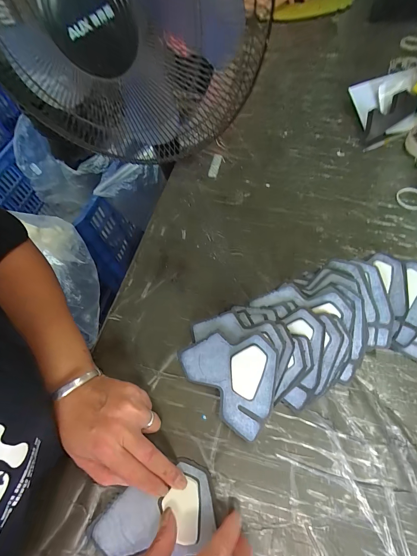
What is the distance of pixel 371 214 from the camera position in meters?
0.421

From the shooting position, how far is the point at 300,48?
0.646m

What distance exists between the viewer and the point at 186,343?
0.336 meters

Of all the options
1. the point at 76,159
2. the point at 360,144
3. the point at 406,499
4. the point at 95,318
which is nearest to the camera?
the point at 406,499

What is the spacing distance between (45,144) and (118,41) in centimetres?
71.6

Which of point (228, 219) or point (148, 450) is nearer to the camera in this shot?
point (148, 450)

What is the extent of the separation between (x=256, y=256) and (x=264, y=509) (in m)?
0.306

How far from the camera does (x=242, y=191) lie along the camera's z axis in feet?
1.534

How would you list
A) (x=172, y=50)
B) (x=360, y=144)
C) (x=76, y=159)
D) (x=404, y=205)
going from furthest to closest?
1. (x=76, y=159)
2. (x=360, y=144)
3. (x=404, y=205)
4. (x=172, y=50)

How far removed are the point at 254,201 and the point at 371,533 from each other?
0.442 meters

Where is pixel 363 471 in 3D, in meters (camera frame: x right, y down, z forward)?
(0.158, 0.197, 0.242)

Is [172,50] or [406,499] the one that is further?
[172,50]

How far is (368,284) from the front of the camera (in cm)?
31.7

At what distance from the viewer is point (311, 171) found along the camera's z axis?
485mm

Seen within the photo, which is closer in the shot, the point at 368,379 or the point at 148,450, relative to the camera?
the point at 148,450

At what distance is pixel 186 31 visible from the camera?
382 millimetres

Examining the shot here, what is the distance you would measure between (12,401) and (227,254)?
298 mm

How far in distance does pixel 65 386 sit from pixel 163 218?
0.906 feet

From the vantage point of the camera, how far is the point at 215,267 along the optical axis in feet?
1.308

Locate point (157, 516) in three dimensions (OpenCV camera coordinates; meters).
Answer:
(-0.051, 0.238, 0.242)

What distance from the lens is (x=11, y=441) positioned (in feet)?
0.623

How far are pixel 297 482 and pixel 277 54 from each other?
829 millimetres

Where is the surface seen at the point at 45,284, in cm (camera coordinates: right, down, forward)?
(-18.4, 1.1, 31.7)
